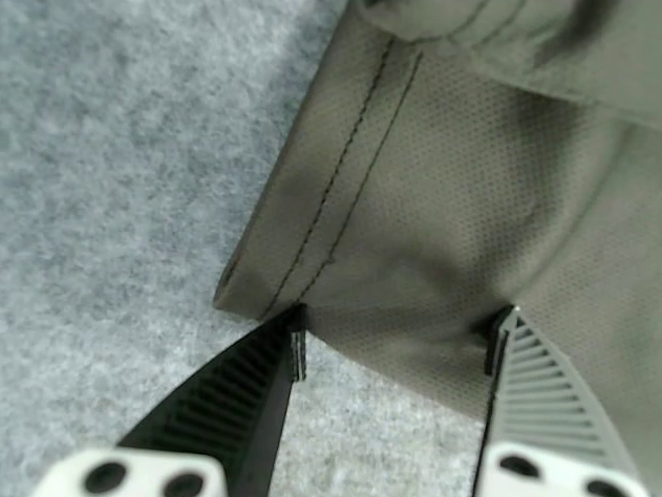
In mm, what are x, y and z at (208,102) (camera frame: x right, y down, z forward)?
(-28, -34, 110)

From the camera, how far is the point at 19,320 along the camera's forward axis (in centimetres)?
10.9

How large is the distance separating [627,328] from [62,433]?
153 millimetres

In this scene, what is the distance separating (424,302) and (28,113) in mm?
104

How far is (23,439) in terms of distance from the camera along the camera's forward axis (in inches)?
4.61

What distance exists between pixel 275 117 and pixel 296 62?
1.4 centimetres

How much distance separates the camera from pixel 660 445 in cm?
14.3

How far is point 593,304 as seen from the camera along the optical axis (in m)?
0.134

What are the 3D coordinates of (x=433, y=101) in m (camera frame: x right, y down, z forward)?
(0.025, -0.036, 0.116)

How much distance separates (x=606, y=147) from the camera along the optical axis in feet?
0.400

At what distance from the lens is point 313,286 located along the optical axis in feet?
0.411

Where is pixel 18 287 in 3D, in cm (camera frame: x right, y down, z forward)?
(-7.1, 0.9, 10.7)

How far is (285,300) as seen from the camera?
0.125 m

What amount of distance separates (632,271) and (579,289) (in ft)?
0.052

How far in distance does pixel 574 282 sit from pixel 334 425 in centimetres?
7.6

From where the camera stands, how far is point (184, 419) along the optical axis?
8.6 centimetres

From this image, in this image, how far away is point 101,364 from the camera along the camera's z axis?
113 millimetres

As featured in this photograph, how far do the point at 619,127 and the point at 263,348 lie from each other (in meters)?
0.104
